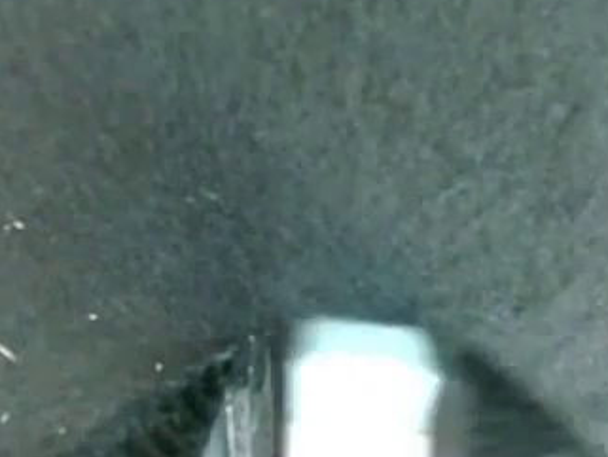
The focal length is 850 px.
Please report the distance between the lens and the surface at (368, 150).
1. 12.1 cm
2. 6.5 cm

1

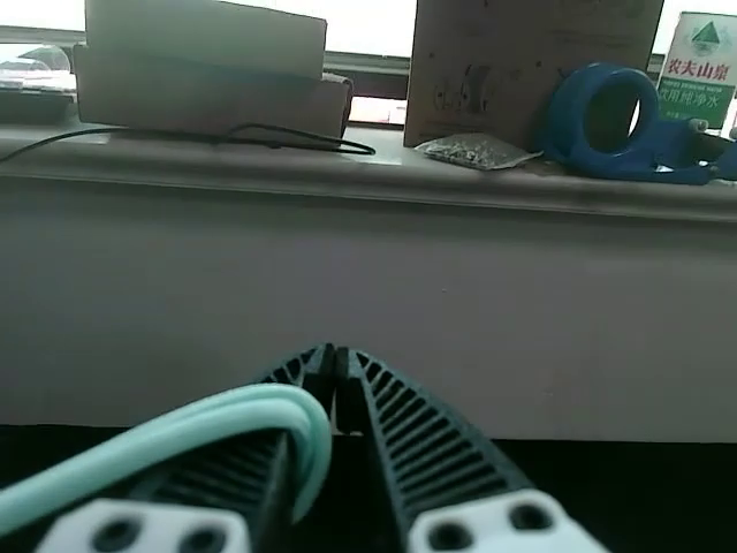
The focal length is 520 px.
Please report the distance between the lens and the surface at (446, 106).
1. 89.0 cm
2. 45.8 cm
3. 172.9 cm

2

